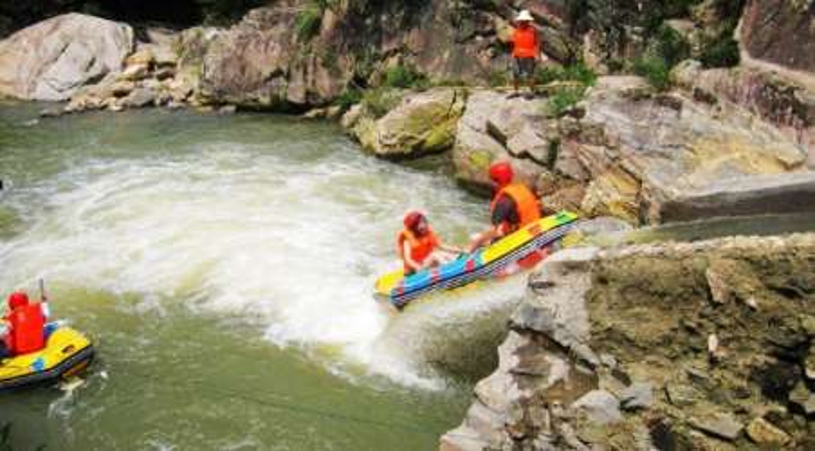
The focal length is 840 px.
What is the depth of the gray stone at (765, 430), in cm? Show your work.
Edges: (748, 422), (785, 444)
True span ≈ 26.5 cm
Span in pixels = sqrt((785 - 748)^2 + (444 - 422)^2) = 43 px
Depth = focal length * true span / span in pixels = 840 * 26.5 / 43 = 517.7 cm
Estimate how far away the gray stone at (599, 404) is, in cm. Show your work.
Edges: (578, 398), (621, 418)
True span ≈ 32.8 cm
Span in pixels = sqrt((621 - 578)^2 + (418 - 398)^2) = 47 px
Depth = focal length * true span / span in pixels = 840 * 32.8 / 47 = 586.2 cm
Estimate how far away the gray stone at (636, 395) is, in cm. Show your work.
Edges: (620, 397), (653, 397)
True span ≈ 22.7 cm
Span in pixels = 653 - 620 = 33 px
Depth = focal length * true span / span in pixels = 840 * 22.7 / 33 = 577.8 cm
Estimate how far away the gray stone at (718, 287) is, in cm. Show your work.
Edges: (711, 267), (722, 303)
True span ≈ 25.9 cm
Span in pixels = sqrt((722 - 711)^2 + (303 - 267)^2) = 38 px
Depth = focal length * true span / span in pixels = 840 * 25.9 / 38 = 572.5 cm
